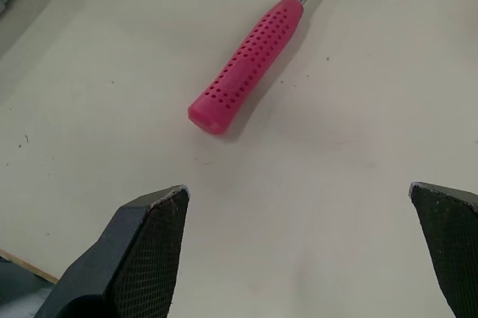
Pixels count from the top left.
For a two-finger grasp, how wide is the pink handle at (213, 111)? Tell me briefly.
The pink handle at (213, 111) is approximately 0.020 meters in width.
